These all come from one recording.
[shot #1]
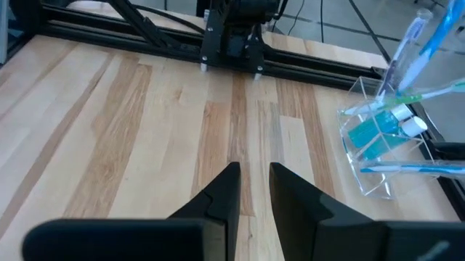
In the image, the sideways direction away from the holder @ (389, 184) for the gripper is left.
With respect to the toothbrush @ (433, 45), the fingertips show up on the left side of the frame.
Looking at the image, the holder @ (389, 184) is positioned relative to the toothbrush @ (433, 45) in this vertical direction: down.
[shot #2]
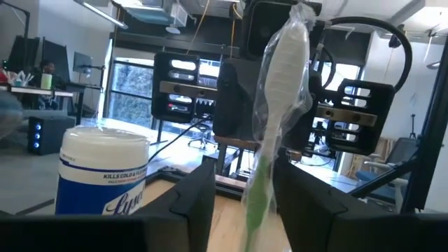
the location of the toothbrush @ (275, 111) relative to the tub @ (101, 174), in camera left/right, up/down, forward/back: 0.166 metres to the right, 0.062 metres up and 0.164 metres back
